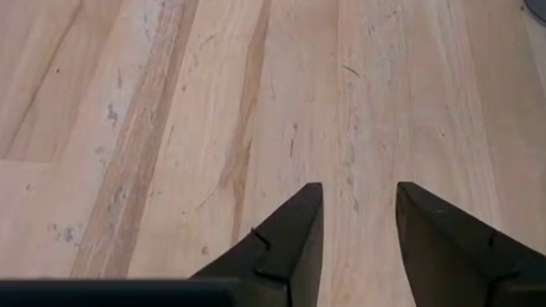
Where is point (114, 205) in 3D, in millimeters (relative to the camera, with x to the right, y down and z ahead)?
(-76, 25, 206)

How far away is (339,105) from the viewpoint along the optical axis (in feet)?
0.774

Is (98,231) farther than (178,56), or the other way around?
(178,56)

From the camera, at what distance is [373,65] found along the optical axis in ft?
0.818

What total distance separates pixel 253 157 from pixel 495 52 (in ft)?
0.604

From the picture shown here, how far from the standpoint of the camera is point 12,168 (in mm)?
213

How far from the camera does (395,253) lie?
199mm

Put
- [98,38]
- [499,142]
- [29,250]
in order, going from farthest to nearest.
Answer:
[98,38], [499,142], [29,250]

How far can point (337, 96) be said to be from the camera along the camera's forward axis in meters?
0.238

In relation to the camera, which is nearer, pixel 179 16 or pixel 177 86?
pixel 177 86

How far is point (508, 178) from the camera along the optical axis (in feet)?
0.716

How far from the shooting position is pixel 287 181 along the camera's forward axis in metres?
0.214

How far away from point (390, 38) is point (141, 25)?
0.161 meters

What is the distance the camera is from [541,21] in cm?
27.3

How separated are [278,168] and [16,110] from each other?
0.142m

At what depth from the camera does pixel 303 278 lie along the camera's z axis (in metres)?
0.070

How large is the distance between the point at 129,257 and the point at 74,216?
3.4 cm

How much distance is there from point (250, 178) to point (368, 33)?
0.129 m

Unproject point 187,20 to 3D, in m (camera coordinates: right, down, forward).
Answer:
(-0.054, -0.086, 0.259)

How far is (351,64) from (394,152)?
0.212 ft

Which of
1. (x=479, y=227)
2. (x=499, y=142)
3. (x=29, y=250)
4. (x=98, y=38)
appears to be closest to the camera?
(x=479, y=227)

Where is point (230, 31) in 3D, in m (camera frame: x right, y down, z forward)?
(-0.027, -0.079, 0.256)

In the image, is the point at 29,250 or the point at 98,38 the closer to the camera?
the point at 29,250
